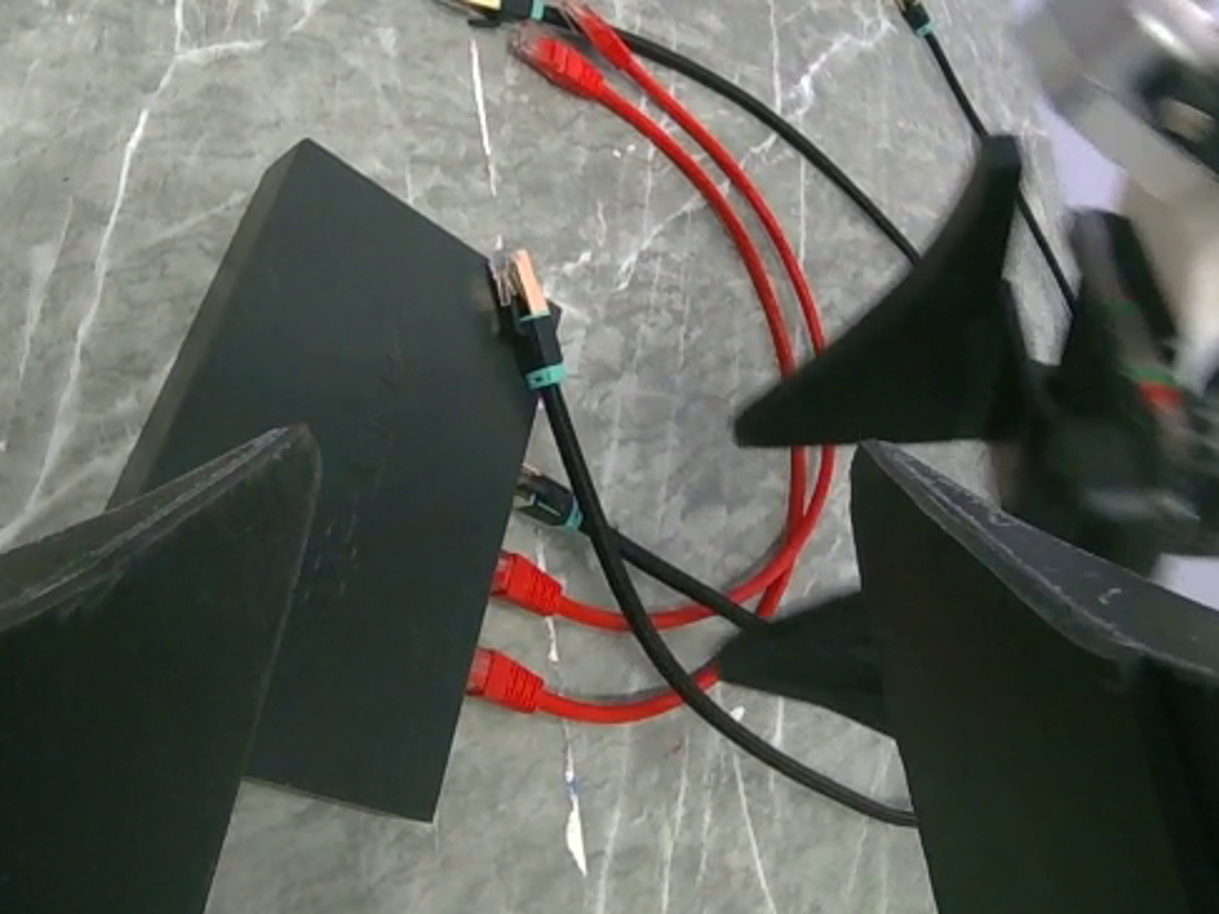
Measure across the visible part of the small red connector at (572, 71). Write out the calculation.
Physical size ~ 4.4 cm
Edge pixels: (516, 33), (608, 95)
Apparent size = sqrt((608 - 516)**2 + (95 - 33)**2) = 111 px
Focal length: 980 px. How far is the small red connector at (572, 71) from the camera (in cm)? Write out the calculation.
Distance from the camera = focal length * physical size / apparent size = 980 * 4.4 / 111 = 38.8 cm
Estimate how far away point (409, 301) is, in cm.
28.3
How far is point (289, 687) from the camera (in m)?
0.230
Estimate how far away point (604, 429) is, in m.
0.360
